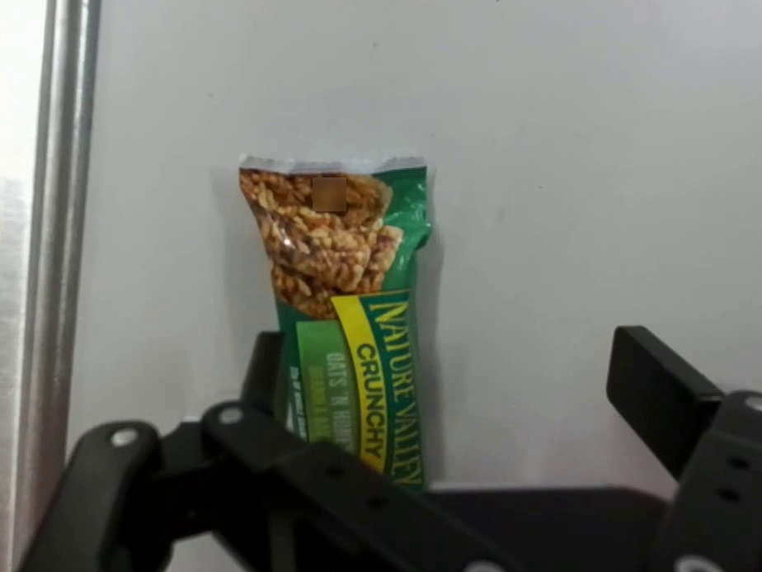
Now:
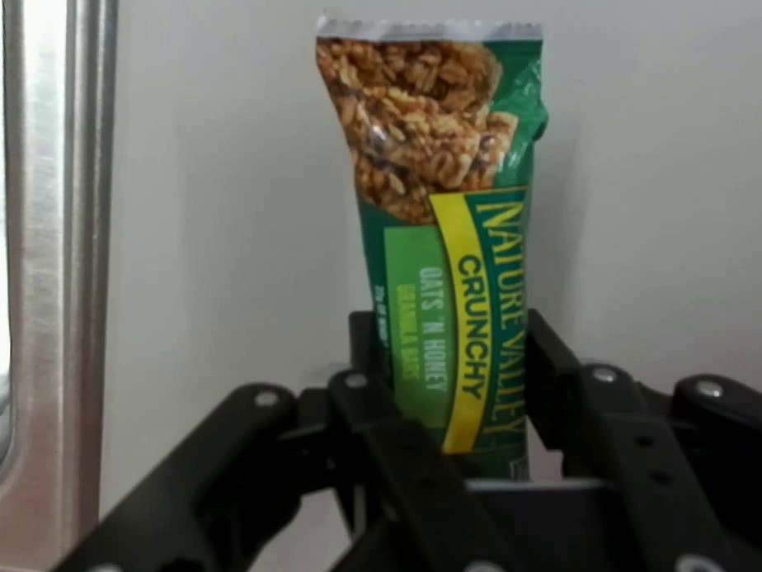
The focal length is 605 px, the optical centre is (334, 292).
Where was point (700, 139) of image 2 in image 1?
hidden
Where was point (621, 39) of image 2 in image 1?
[561, 259]
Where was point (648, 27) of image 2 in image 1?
[587, 249]
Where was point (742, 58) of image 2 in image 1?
[678, 277]
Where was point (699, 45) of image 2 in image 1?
[637, 266]
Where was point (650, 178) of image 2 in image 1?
[595, 384]
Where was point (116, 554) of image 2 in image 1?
on the gripper
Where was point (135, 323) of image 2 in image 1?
hidden
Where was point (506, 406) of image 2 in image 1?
moved
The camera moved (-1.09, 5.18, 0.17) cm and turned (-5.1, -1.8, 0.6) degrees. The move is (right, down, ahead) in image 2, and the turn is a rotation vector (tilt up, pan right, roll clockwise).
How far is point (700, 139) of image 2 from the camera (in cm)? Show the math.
Match in image 1: hidden, so can't triangulate
Depth by eye ≈ 20.5 cm
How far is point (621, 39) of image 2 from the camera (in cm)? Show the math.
Match in image 1: (561, 259)
Lens distortion: small
With the camera's turn undone = (561, 259) rotated by (5.1, 1.8, -0.6) degrees = (585, 201)
Shift in y = 201 - 39 = 162 px
Pixels from centre = 201 - 292 = -91 px
Depth = (focal length × move down - pixels from centre × move ahead) / shift = (605 × 5.18 - (-91) × 0.17) / 162 = (3133.9 - (-15.47)) / 162 = 3149.37 / 162 = 19.4 cm
